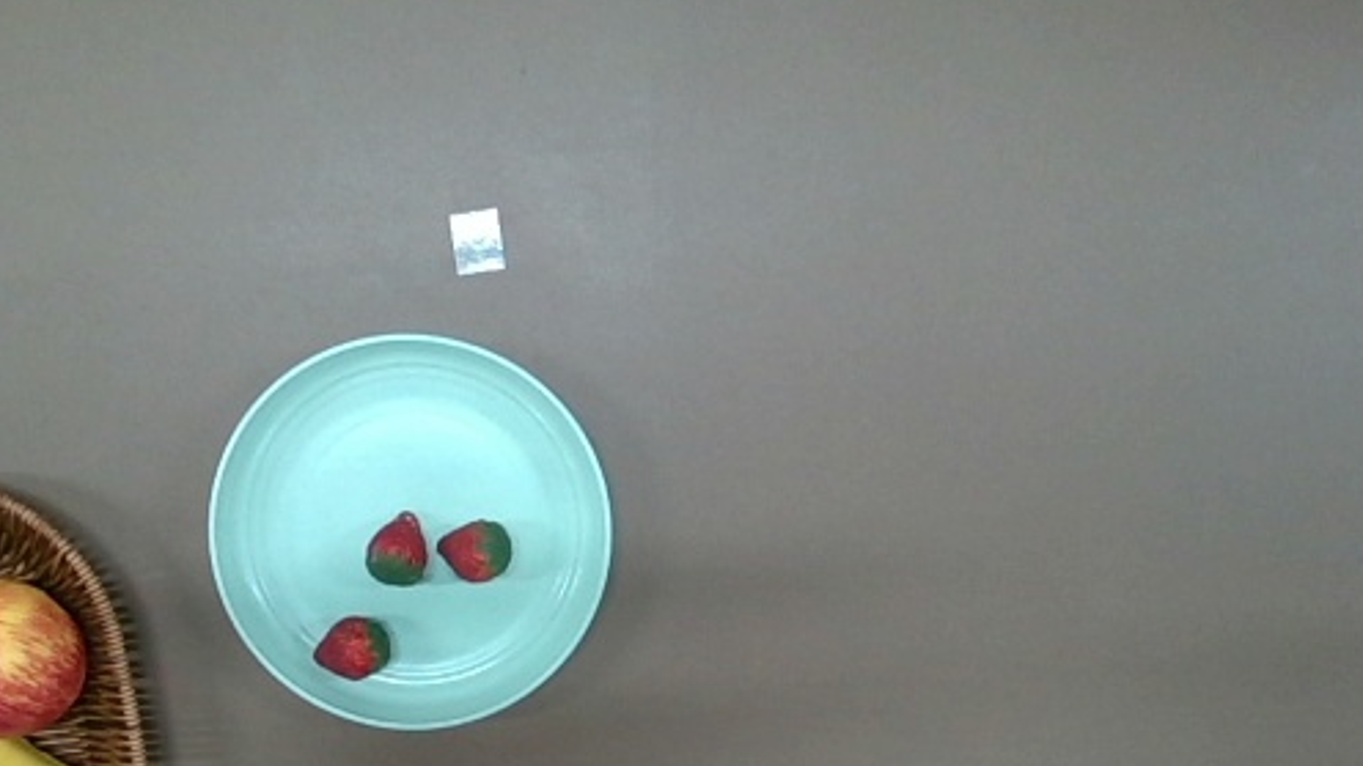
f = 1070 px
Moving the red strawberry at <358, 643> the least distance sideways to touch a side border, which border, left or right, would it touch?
left

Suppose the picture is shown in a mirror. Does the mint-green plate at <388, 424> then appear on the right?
yes

